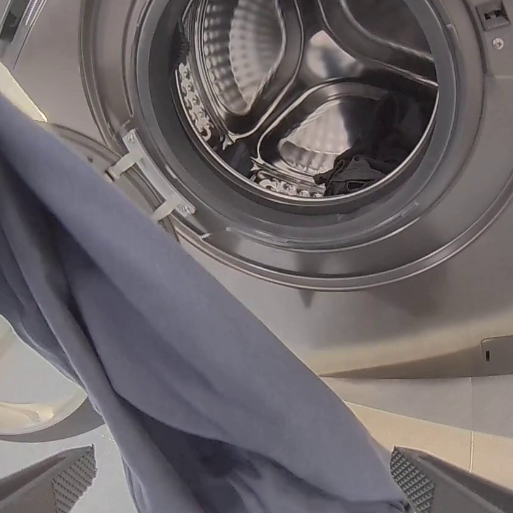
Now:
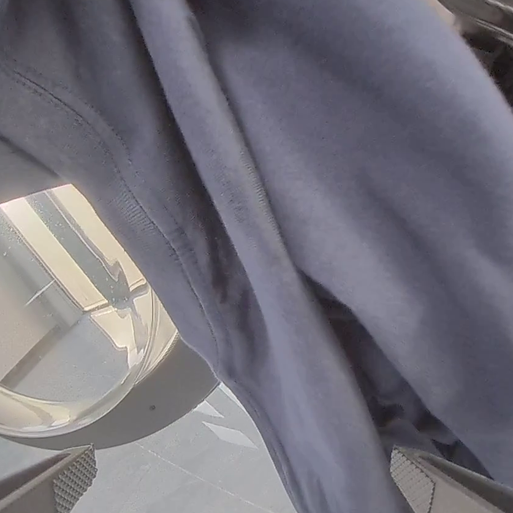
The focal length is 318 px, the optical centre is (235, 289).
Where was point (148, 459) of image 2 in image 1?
[109, 447]
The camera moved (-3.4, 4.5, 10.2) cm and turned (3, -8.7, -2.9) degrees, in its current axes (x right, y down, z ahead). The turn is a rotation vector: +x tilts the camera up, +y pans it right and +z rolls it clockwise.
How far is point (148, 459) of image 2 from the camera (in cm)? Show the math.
Match in image 1: (109, 447)
Lens distortion: too large to triangulate
Depth ≈ 70.7 cm
